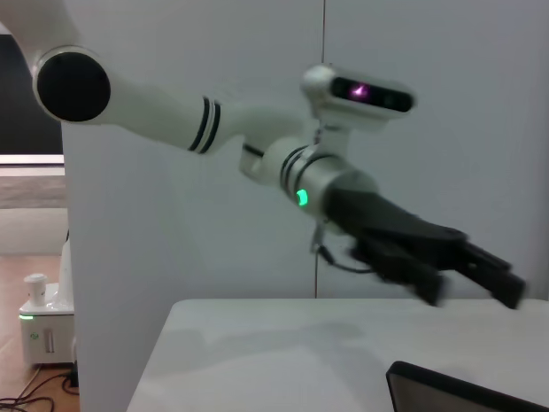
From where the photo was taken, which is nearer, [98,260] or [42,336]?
[98,260]

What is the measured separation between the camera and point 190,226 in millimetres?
849

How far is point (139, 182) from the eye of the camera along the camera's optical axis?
83.6 cm

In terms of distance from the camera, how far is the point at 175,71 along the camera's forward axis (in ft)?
2.665

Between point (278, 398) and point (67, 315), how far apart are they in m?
2.119

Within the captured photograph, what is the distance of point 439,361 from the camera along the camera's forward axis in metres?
0.630

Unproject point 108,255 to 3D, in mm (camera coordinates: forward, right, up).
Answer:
(856, -263, -79)

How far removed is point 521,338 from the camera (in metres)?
0.708

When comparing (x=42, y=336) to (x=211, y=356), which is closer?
(x=211, y=356)

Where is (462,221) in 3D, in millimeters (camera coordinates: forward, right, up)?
(848, 297, -24)

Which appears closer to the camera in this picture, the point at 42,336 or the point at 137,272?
the point at 137,272

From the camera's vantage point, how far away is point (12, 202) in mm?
4416

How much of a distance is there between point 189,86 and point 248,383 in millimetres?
455

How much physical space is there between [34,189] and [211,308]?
436.4cm

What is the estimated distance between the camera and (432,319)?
762 millimetres

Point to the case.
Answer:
(457, 393)

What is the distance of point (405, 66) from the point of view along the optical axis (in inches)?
32.07

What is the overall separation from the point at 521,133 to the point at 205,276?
0.539 m
